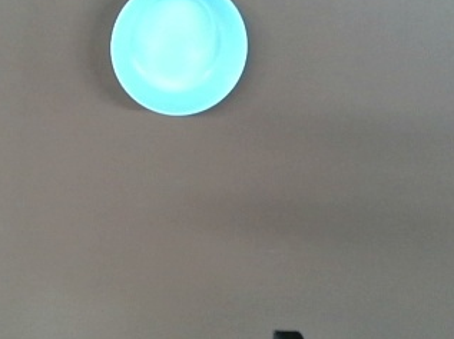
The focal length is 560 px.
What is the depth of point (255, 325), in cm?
61.5
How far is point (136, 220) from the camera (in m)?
0.574
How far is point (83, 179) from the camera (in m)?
0.559
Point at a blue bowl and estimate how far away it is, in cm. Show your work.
Position in the image: (178, 46)
Opposite edges: (110, 47), (247, 47)
Apparent size = 247 - 110 = 137 px
True size ~ 12.0 cm
Distance = focal length * true size / apparent size = 560 * 12.0 / 137 = 49.1 cm
